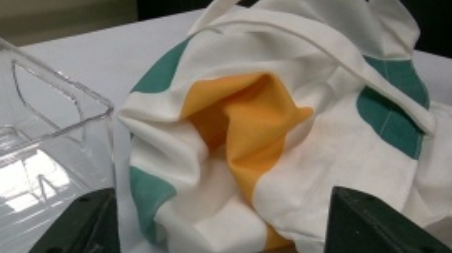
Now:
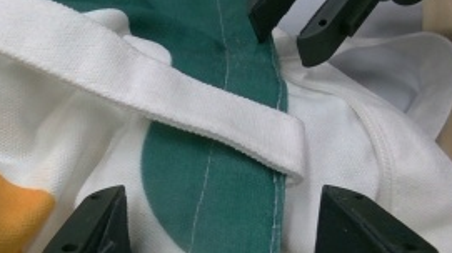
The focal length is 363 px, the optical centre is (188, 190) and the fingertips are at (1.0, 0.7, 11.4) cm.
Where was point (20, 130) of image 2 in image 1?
[292, 86]
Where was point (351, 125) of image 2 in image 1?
out of view
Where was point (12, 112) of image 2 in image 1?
[292, 76]
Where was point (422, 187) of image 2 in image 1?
out of view
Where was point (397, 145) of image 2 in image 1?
out of view
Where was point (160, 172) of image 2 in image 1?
[366, 108]
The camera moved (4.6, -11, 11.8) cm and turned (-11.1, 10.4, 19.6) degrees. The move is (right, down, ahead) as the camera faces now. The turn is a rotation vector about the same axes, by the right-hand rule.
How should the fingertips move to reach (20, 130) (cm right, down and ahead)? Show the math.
Match in image 1: (292, 86)
Lens distortion: small
Without the rotation = (292, 86) rotated by (11.1, -10.4, -19.6) degrees = (175, -11)
Parallax in x = 175 - 20 = 155 px
Pixels from centre = 175 - 188 = -13 px
Depth = (focal length * move right - pixels from centre * move ahead) / parallax = (363 * 4.6 - (-13) * 11.8) / 155 = (1669.8 - (-153.4)) / 155 = 1823.2 / 155 = 11.8 cm
Right of the camera = (x - centre x) * depth / focal length = (20 - 188) * 11.8 / 363 = -5.5 cm
Down from the camera = (y - centre y) * depth / focal length = (130 - 190) * 11.8 / 363 = -2.0 cm
From the fingertips = (right, down, depth) - fingertips = (-5.5, -2.0, 11.8) - (1.0, 0.7, 11.4) = (-6.5, -2.7, 0.4) cm
Would the fingertips close on that exact spot? no
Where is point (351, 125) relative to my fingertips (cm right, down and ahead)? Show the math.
Match in image 1: out of view, so can't triangulate
Estimated depth ~ 13.4 cm
Right of the camera = (x - centre x) * depth / focal length = (351 - 188) * 13.4 / 363 = 6.0 cm
Down from the camera = (y - centre y) * depth / focal length = (125 - 190) * 13.4 / 363 = -2.4 cm
From the fingertips = (right, down, depth) - fingertips = (6.0, -2.4, 13.4) - (1.0, 0.7, 11.4) = (5.0, -3.1, 2.0) cm
Would the fingertips close on that exact spot? no
